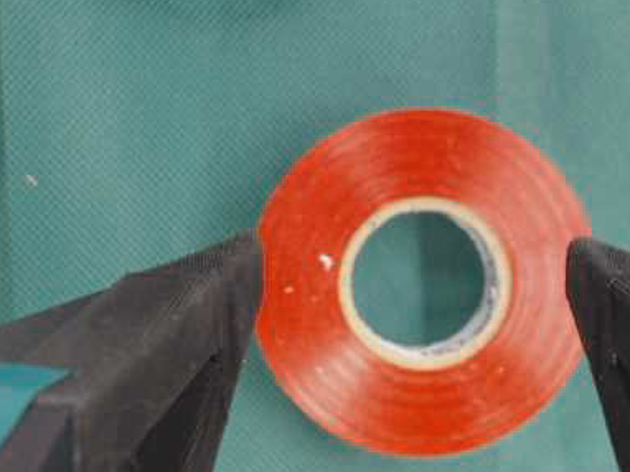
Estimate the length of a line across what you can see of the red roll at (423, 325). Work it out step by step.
True size: about 7.4 cm
Edge pixels: (421, 456), (427, 111)
Size in pixels = sqrt((427 - 421)^2 + (456 - 111)^2) = 345 px
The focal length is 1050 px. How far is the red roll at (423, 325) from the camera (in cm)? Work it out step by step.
Depth = focal length * true size / size in pixels = 1050 * 7.4 / 345 = 22.5 cm
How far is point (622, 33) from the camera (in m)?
0.245
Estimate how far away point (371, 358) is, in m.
0.224
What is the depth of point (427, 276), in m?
0.241
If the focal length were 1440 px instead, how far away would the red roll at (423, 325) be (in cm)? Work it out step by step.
Depth = focal length * true size / size in pixels = 1440 * 7.4 / 345 = 30.9 cm
